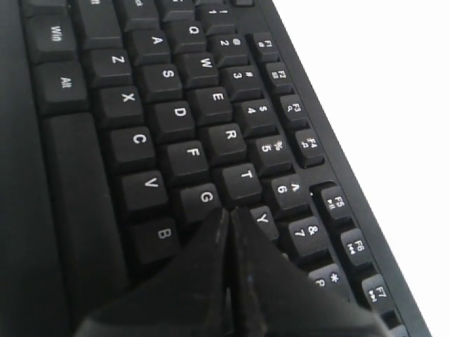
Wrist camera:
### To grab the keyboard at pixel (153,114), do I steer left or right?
Left.

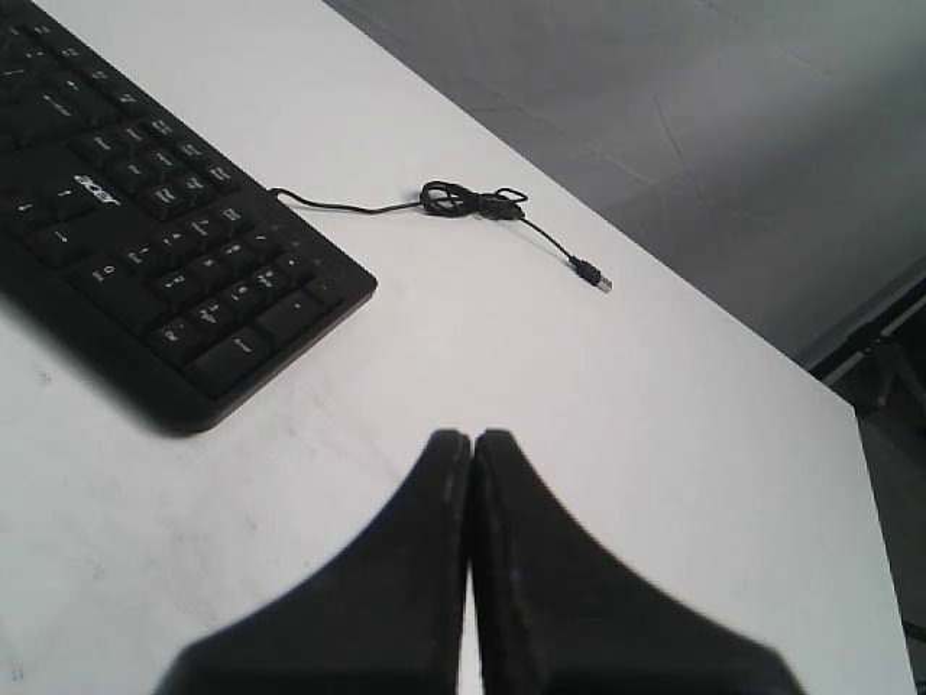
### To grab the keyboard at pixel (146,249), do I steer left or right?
Left.

